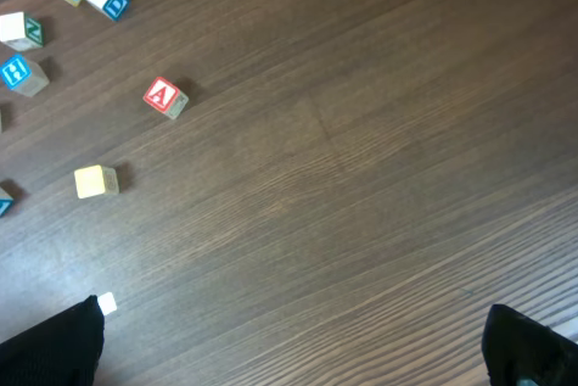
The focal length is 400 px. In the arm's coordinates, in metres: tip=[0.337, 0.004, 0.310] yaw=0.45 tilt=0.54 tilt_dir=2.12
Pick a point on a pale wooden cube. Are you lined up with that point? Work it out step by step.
Pale wooden cube: pixel (95, 178)
Spot straight below the gripper: (312, 246)
Offset right in the picture ≈ -0.226 m
Offset up in the picture ≈ 0.067 m
Picture right, in the arm's axes = (cos(yaw), sin(yaw)) = (cos(0.45), sin(0.45)) = (0.900, 0.435)
Picture up, in the arm's axes = (-sin(yaw), cos(yaw)) = (-0.435, 0.900)
Move = offset right × picture right + offset up × picture up = -0.226 × (0.900, 0.435) + 0.067 × (-0.435, 0.900) = (-0.233, -0.038) m
New position = tip + move = (0.337, 0.004) + (-0.233, -0.038) = (0.104, -0.034) m
Distance to move = √((-0.233)² + (-0.038)²) = 0.236 m
Lined up (within 0.02 m)? 0.236 ≥ 0.02, so no
